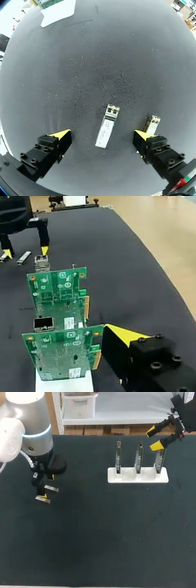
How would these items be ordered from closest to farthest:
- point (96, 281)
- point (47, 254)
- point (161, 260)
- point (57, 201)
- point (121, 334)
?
point (121, 334)
point (96, 281)
point (47, 254)
point (161, 260)
point (57, 201)

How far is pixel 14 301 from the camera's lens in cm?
34.2

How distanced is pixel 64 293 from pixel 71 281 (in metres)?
0.020

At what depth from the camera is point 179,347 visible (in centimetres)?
29.2

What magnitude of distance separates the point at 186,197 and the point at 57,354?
4.270 m

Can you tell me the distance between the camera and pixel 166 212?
2.571 meters

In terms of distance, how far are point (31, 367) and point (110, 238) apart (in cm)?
41.1

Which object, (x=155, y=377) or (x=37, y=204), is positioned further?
(x=37, y=204)

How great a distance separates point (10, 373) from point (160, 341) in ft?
0.798

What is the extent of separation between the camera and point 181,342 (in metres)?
0.297

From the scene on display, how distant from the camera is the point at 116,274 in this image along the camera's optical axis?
0.416m

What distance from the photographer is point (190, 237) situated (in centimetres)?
205.5

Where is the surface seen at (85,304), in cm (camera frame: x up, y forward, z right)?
(-1.3, 23.5, -1.5)

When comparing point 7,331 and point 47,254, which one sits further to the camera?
point 47,254

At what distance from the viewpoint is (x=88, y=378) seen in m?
0.249

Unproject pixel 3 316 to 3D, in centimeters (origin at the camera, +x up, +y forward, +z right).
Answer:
(-4.8, 31.4, -17.3)

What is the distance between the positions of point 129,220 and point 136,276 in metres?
2.097

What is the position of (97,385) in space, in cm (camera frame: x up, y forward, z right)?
(-13.3, 24.6, 0.7)

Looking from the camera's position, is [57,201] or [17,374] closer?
[17,374]

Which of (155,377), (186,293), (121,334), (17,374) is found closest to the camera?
(155,377)

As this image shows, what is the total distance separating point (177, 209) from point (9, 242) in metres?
3.055

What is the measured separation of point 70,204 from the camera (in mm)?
2140

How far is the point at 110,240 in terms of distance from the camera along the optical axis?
52.1 cm
